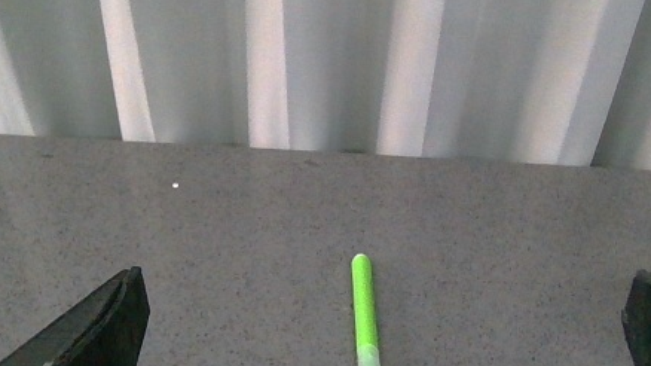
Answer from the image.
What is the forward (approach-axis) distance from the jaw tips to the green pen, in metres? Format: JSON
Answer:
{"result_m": 0.254}
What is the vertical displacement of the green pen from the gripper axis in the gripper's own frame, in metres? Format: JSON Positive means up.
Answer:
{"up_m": -0.247}
